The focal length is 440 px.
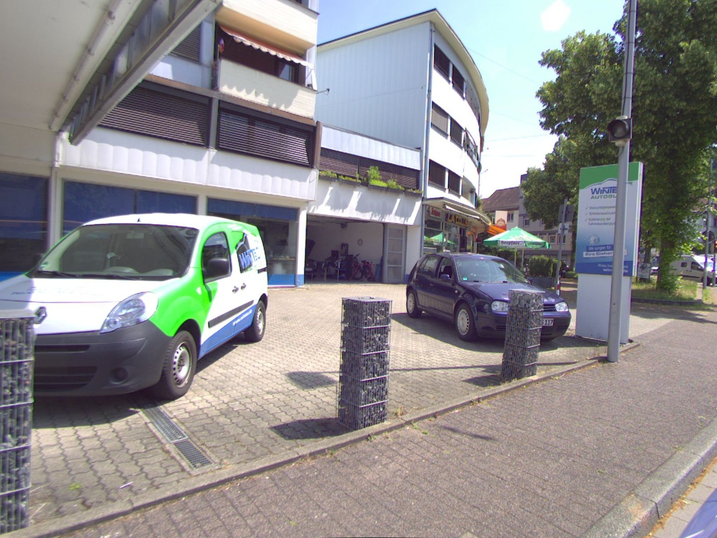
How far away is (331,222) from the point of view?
23452 mm

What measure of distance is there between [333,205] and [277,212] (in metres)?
2.40

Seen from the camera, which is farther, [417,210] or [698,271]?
[698,271]

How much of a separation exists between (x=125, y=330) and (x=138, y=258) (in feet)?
7.95

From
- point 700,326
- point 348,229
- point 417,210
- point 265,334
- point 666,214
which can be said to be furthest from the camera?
point 348,229

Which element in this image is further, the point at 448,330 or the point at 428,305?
the point at 428,305

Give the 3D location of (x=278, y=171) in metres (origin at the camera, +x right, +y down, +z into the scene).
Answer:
(-2.62, -3.12, 14.82)

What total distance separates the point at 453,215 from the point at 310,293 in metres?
11.8

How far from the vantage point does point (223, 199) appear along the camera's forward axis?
1453 centimetres

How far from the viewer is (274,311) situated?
1011 centimetres

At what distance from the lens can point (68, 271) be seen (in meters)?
4.55

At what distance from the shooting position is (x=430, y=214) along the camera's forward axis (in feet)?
68.4

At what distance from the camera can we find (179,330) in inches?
168

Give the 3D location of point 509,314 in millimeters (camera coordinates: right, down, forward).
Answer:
(1774, 509, 5170)

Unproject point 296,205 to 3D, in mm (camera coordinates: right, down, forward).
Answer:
(-2228, -2208, 16129)

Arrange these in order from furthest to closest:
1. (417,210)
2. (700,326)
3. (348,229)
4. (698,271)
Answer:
(698,271) > (348,229) > (417,210) > (700,326)

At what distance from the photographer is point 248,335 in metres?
6.81

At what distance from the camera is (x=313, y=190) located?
15.8 meters

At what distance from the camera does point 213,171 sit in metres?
13.5

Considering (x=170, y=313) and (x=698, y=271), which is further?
(x=698, y=271)

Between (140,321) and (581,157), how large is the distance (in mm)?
16955

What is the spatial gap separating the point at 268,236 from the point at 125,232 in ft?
67.7

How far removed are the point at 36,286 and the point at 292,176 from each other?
38.3 ft
